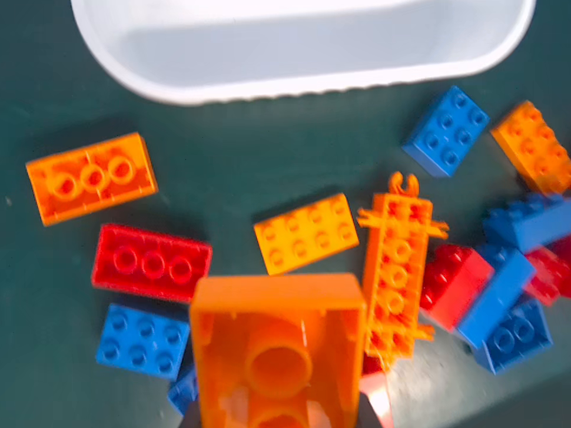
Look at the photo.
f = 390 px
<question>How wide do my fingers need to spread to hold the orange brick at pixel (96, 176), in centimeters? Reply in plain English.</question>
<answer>The breadth of the orange brick at pixel (96, 176) is about 3.5 centimeters.</answer>
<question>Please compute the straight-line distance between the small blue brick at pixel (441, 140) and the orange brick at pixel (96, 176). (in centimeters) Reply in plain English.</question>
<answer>In the real scene, the small blue brick at pixel (441, 140) and the orange brick at pixel (96, 176) are separated by 21.8 centimeters, point to point.</answer>
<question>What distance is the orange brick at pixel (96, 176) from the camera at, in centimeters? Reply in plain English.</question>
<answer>Relative to the camera, the orange brick at pixel (96, 176) sits at a depth of 23.1 centimeters.</answer>
